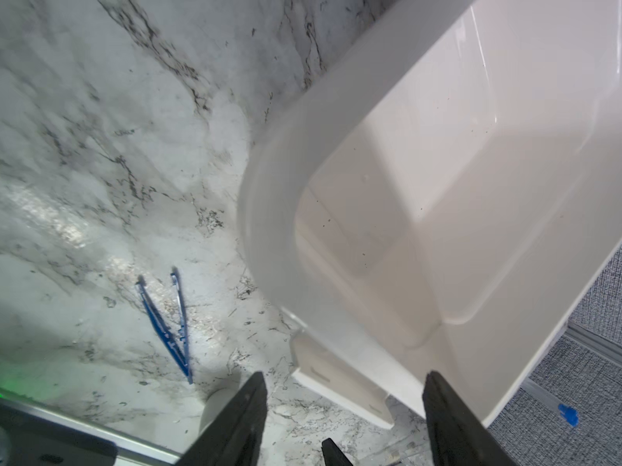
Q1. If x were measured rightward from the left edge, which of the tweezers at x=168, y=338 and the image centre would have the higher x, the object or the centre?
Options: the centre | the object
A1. the centre

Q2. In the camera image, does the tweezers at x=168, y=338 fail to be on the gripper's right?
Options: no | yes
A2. yes

